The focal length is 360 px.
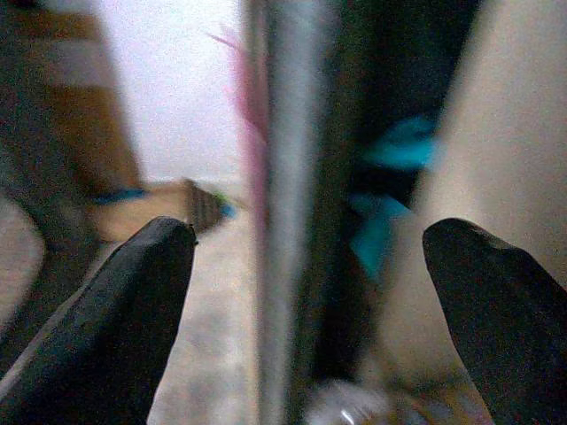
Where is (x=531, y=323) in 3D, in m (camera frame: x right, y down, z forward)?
(0.043, 0.020, 0.063)

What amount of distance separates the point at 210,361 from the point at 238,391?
101 millimetres

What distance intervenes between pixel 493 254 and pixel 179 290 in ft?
0.238

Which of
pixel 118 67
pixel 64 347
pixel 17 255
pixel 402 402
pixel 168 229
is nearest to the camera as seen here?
pixel 64 347

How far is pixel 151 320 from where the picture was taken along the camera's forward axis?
0.072 m

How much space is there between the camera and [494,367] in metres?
0.073

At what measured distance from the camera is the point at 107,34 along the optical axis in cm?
96.9

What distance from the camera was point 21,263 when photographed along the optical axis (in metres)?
0.782

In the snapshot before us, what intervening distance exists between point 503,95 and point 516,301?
25.3 cm

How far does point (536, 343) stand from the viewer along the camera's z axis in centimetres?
6.2

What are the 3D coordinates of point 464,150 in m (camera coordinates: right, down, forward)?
(0.149, -0.049, 0.296)

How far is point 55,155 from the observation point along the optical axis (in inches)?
35.46

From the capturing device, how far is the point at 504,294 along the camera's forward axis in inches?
2.74

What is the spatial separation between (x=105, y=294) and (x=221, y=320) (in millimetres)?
941

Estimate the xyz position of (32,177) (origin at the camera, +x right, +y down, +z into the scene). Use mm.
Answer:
(-577, -75, 832)

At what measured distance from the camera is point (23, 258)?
2.591 feet

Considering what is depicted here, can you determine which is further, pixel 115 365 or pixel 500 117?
pixel 500 117

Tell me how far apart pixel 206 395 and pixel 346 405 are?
1.463 ft

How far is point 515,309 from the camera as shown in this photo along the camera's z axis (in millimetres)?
67

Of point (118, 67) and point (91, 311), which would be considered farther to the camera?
point (118, 67)

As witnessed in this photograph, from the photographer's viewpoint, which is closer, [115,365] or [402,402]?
[115,365]

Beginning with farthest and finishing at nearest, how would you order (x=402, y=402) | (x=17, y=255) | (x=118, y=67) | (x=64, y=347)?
(x=118, y=67) → (x=17, y=255) → (x=402, y=402) → (x=64, y=347)

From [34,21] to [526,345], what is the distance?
1189 millimetres
